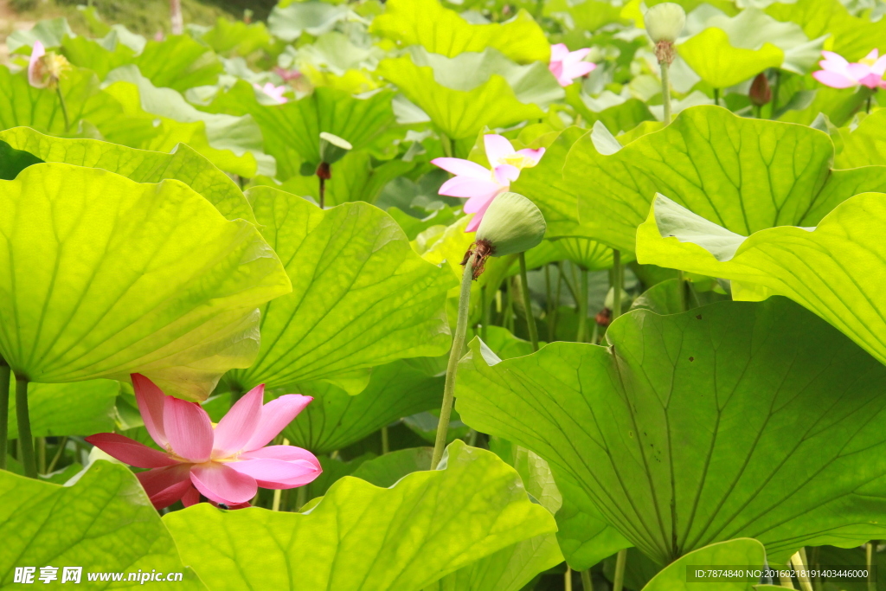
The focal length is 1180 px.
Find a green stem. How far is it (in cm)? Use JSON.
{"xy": [453, 362], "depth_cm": 107.2}
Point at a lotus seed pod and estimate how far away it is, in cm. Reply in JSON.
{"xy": [511, 225], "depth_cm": 107.5}
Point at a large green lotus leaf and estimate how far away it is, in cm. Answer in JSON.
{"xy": [343, 293], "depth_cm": 123.1}
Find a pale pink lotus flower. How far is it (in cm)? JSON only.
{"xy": [212, 448], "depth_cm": 103.3}
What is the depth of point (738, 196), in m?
1.290
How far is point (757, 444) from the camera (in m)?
1.130
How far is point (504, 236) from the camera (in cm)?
107.6
